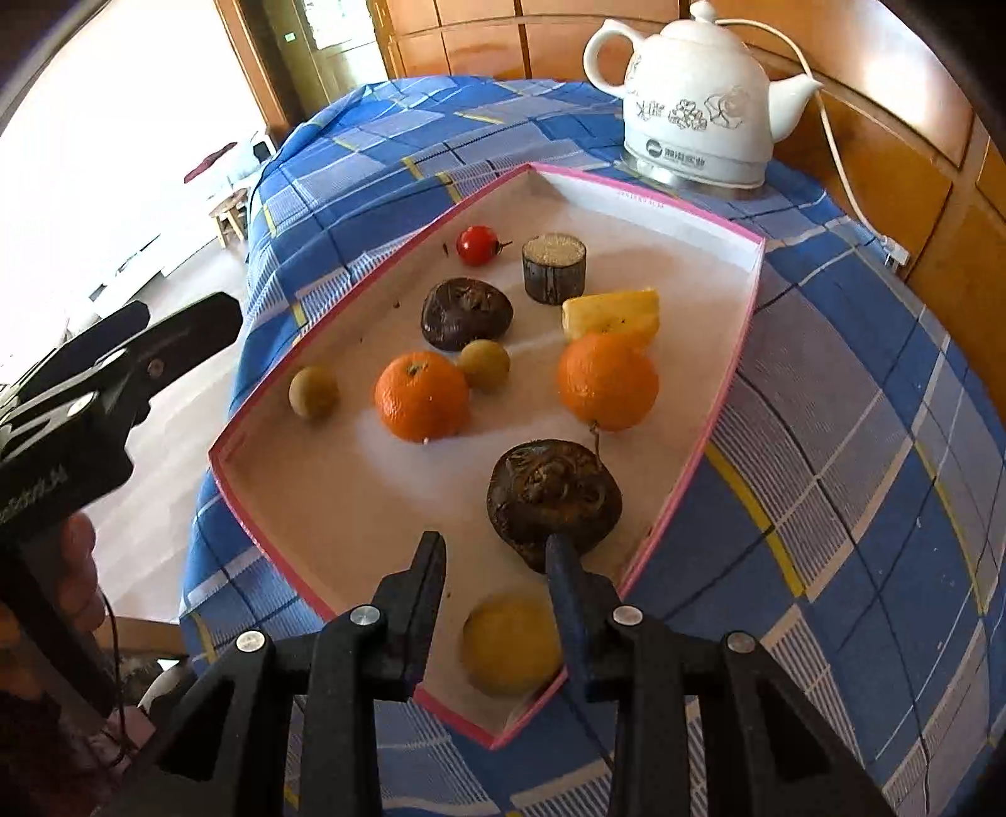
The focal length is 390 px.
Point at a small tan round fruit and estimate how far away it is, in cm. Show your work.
Location: (483, 361)
Edges: (471, 342), (500, 388)
Apparent span = √((500 - 471)² + (388 - 342)²) = 54 px
Actual span ≈ 2.4 cm
Distance = focal length · actual span / apparent span = 390 · 2.4 / 54 = 17.3 cm
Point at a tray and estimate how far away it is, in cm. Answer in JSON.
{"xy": [337, 500], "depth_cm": 16.5}
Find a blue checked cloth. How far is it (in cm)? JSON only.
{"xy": [766, 543], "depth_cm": 13.3}
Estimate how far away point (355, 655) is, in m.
0.063
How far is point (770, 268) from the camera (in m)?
0.201
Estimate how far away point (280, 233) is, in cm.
29.0
